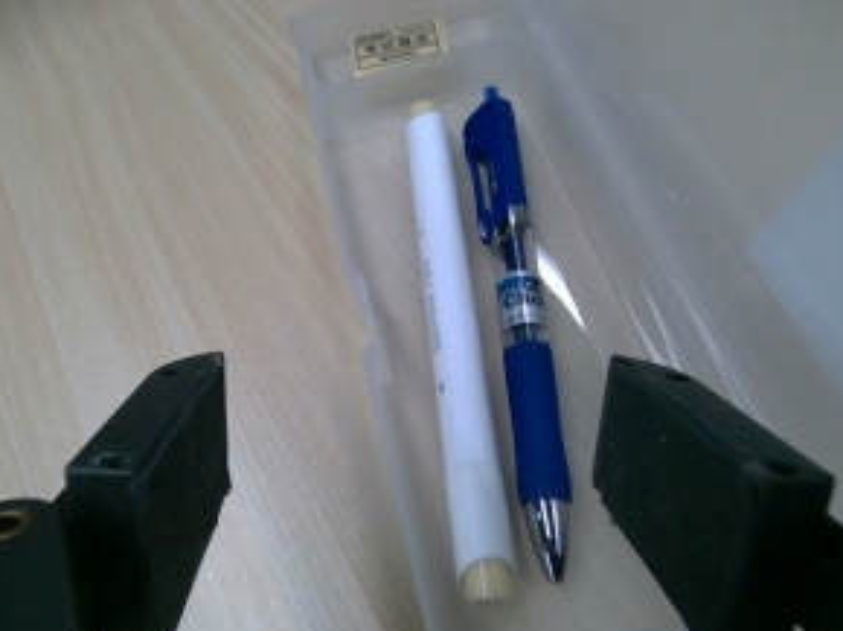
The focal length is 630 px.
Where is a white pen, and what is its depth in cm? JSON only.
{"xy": [452, 379], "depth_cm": 15.4}
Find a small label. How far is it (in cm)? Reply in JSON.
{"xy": [399, 45], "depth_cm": 21.2}
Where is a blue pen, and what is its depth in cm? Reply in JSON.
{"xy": [518, 335], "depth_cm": 15.6}
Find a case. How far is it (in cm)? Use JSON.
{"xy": [606, 292], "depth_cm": 17.0}
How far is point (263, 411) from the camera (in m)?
0.171
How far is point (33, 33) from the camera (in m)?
0.279
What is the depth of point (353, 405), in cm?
16.7
